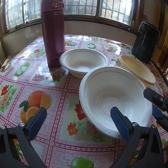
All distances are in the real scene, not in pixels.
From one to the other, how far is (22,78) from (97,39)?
18.48 inches

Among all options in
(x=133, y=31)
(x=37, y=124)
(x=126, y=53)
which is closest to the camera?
(x=37, y=124)

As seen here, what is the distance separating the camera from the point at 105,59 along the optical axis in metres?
0.212

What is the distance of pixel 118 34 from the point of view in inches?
37.04

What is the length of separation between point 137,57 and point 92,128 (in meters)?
0.454

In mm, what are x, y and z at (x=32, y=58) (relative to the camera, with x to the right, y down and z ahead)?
(-210, -108, 268)

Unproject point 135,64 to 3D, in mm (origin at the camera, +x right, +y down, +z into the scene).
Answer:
(200, -74, 252)

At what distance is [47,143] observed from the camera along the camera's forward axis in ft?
0.332

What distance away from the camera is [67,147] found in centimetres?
10.3

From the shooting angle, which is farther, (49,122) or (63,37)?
(63,37)

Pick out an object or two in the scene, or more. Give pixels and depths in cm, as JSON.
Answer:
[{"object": "maroon flask", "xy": [53, 32], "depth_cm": 15.8}]

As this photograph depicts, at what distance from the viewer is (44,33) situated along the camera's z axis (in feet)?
0.516

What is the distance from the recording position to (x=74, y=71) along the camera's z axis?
0.537ft

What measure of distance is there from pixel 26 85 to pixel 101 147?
23.1 centimetres

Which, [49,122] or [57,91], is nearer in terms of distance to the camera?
[49,122]

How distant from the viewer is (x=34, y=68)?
0.739 ft

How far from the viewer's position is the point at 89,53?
0.246 meters

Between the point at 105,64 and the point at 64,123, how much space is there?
16.7 cm
